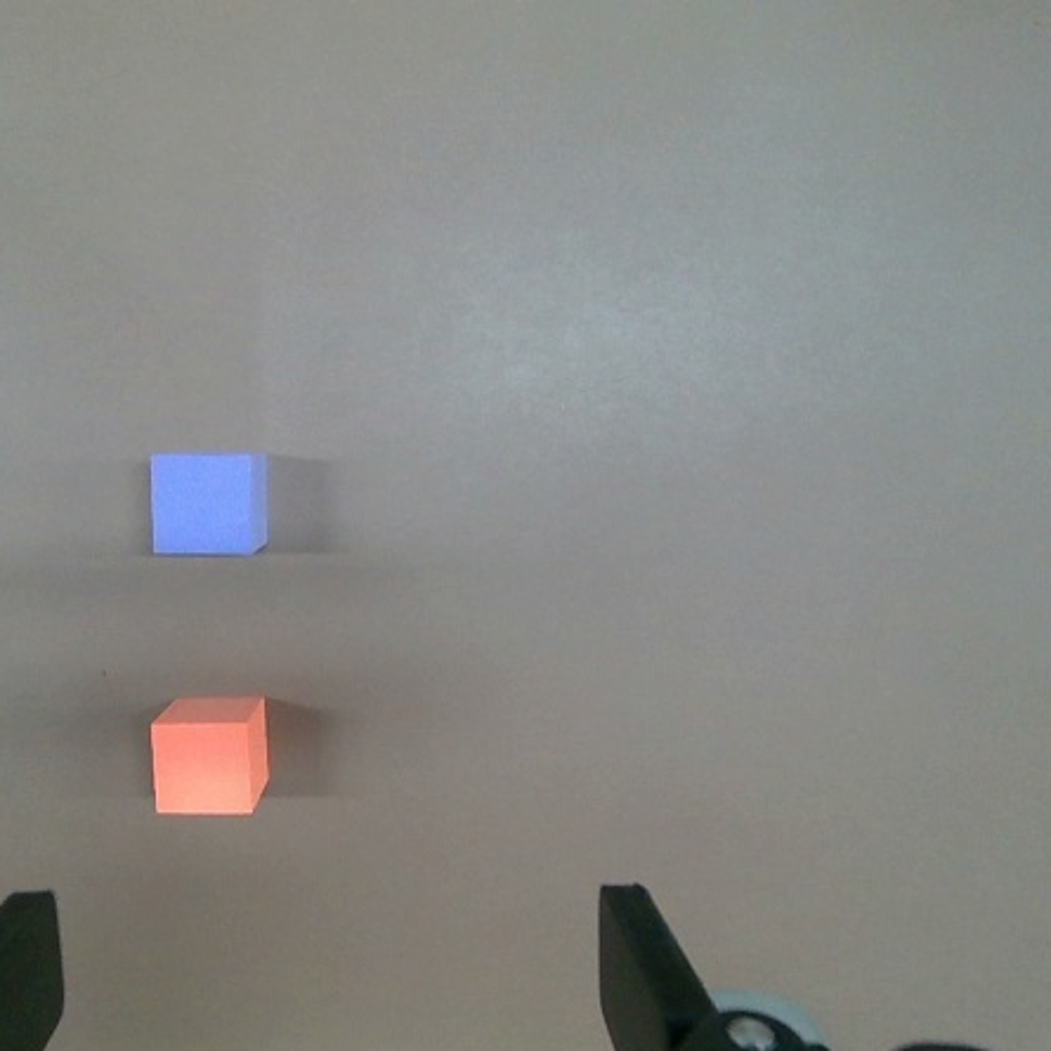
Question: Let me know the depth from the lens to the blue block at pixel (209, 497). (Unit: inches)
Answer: 21.6in

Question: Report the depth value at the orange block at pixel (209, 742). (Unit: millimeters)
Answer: 574mm

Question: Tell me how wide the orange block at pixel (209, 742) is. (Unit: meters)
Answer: 0.070m

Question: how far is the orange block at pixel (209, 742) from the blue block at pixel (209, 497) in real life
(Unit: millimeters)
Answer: 155mm

